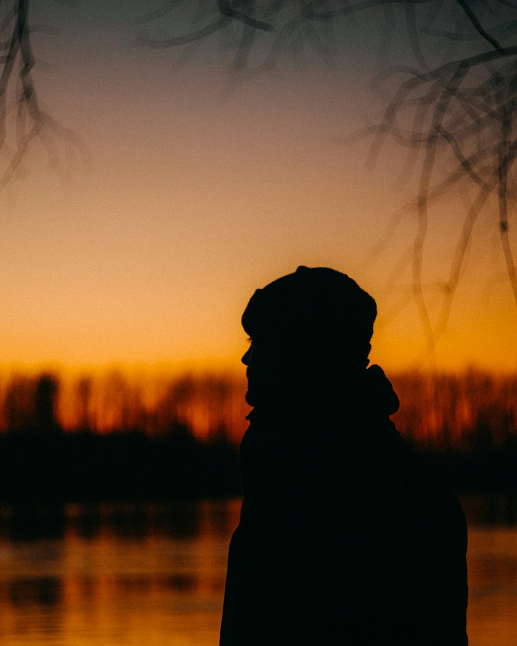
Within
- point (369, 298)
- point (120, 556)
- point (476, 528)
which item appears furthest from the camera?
point (476, 528)

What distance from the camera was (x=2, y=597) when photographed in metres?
26.5

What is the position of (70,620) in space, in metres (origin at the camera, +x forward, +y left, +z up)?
(22.27, 4.30, -6.79)

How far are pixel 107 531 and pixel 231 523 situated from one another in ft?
28.2

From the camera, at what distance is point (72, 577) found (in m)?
32.3

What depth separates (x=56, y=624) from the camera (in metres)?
21.5

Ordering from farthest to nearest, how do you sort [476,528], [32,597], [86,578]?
[476,528], [86,578], [32,597]

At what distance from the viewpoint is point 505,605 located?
23.8 m

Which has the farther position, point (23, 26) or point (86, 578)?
point (86, 578)

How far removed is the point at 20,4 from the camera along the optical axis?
2857 mm

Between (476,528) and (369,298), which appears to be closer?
(369,298)

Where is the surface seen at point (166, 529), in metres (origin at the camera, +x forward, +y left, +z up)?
(61.06, 5.74, -12.93)

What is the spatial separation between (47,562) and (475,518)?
127ft

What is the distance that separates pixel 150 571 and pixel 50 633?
1370cm

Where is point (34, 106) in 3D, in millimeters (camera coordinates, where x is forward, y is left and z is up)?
(2998, 687, 666)

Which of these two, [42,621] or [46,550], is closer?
[42,621]

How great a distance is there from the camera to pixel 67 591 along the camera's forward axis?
28.0m

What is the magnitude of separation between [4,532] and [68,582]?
30.9 meters

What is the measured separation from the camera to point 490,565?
34.2 m

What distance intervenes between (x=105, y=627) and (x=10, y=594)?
7.30 meters

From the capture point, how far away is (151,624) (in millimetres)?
21219

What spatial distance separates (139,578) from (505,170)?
98.6ft

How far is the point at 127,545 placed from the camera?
155ft
